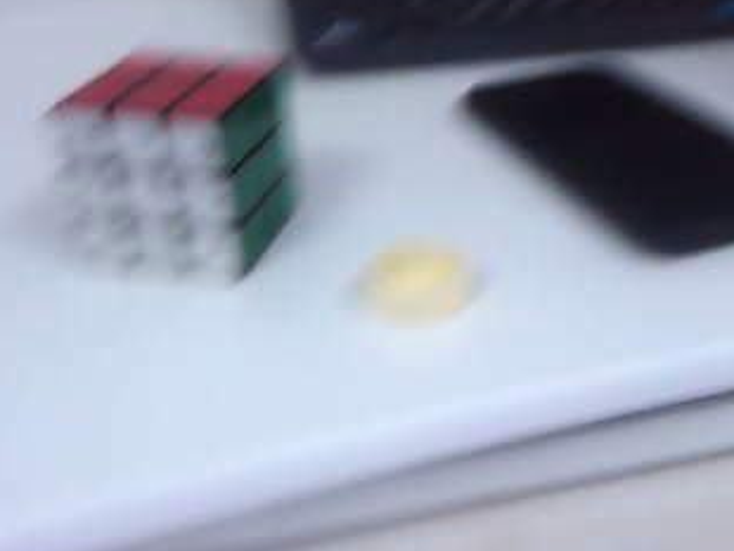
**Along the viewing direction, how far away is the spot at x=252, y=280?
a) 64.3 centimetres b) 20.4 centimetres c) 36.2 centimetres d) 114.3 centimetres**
c

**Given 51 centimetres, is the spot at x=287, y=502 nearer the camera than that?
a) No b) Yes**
b

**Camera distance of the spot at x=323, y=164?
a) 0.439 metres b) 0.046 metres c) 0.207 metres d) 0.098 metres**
a

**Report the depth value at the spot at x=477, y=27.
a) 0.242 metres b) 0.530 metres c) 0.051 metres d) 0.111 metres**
b

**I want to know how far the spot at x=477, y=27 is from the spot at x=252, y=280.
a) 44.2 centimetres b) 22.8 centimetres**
b

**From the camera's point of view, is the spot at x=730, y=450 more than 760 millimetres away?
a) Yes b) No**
b

